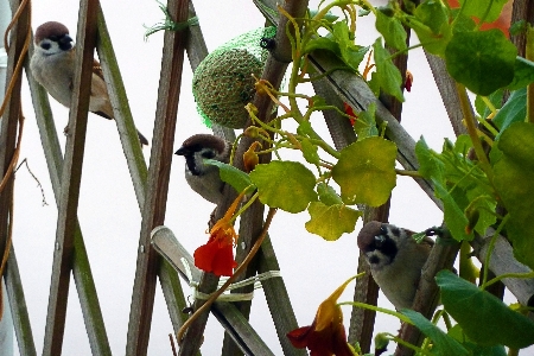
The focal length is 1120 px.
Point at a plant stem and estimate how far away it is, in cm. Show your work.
Location: (230, 279)
Opposite edges: (178, 343), (275, 209)
Size in pixels = √((275 − 178)² + (343 − 209)²) = 165 px
Physical size ≈ 15.3 cm
Depth = focal length × physical size / size in pixels = 1120 × 15.3 / 165 = 103.9 cm
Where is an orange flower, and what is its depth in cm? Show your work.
Location: (220, 245)
Opposite edges: (210, 271), (243, 190)
Size in pixels = √((243 − 210)² + (271 − 190)²) = 87 px
Physical size ≈ 6.9 cm
Depth = focal length × physical size / size in pixels = 1120 × 6.9 / 87 = 88.8 cm
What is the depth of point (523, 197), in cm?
65.7
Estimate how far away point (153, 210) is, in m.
1.477
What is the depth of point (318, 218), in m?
0.822
